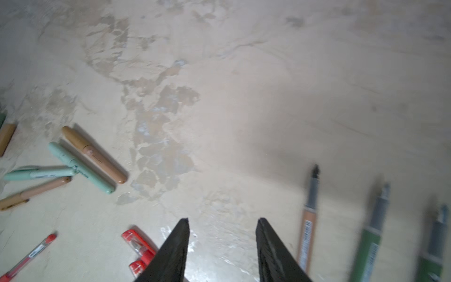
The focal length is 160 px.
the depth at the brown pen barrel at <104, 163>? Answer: Around 21.6cm.
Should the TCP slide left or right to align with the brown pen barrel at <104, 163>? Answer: Easy: left.
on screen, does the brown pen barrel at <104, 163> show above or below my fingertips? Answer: In the photo, the brown pen barrel at <104, 163> is above the fingertips.
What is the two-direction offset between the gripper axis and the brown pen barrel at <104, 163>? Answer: Go 15.9cm to the left and 3.8cm down.
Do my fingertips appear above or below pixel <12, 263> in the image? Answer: In the image, the fingertips are above pixel <12, 263>.
